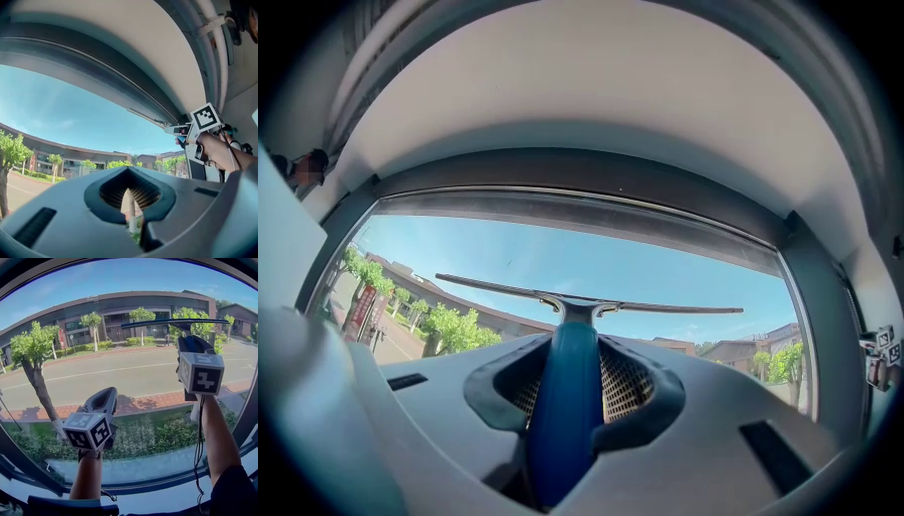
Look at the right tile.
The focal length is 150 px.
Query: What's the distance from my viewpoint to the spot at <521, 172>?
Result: about 29.4 centimeters
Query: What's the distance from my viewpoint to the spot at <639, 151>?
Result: about 25.2 centimeters
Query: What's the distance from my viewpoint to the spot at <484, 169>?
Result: about 29.9 centimeters
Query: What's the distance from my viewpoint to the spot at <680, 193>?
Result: about 26.9 centimeters
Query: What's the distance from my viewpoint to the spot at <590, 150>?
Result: about 27.1 centimeters
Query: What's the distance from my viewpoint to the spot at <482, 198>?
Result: about 34.2 centimeters
